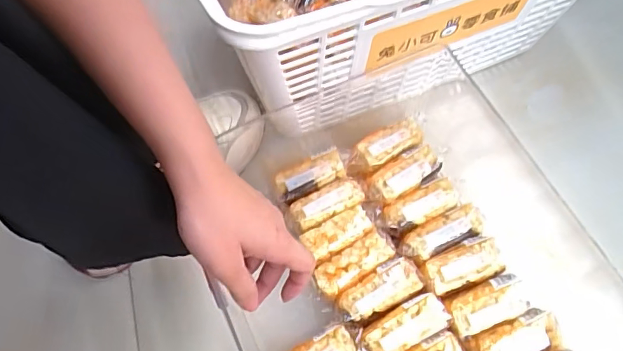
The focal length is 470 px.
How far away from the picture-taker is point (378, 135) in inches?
19.78

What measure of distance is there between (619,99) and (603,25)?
10.7 centimetres

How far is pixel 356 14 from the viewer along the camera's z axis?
354 mm

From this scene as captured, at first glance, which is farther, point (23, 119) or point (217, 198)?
point (217, 198)

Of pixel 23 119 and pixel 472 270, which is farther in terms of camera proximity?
pixel 472 270

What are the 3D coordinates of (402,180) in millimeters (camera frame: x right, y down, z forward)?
(92, 5, 477)

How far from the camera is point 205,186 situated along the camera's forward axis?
290 millimetres

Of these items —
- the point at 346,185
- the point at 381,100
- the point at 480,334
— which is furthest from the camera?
the point at 381,100

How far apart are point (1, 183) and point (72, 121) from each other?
0.153 feet

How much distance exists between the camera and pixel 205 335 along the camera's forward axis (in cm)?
47.8

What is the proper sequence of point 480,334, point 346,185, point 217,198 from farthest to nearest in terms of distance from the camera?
point 346,185
point 480,334
point 217,198

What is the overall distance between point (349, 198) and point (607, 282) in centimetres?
25.5

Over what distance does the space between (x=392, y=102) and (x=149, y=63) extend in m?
0.338

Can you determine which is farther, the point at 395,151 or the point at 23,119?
the point at 395,151

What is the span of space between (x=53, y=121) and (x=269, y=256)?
0.510 feet

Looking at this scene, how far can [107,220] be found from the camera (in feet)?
0.984

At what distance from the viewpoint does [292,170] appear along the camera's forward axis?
19.37 inches

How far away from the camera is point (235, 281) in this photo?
31.2cm

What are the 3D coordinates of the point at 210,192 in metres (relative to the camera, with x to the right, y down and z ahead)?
(-0.063, 0.011, 0.293)

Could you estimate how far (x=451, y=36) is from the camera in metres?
0.463

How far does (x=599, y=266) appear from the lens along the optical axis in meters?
0.451

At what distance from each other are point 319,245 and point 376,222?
6.1 cm

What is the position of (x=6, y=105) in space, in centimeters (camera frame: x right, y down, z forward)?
(-14.3, -3.3, 22.1)
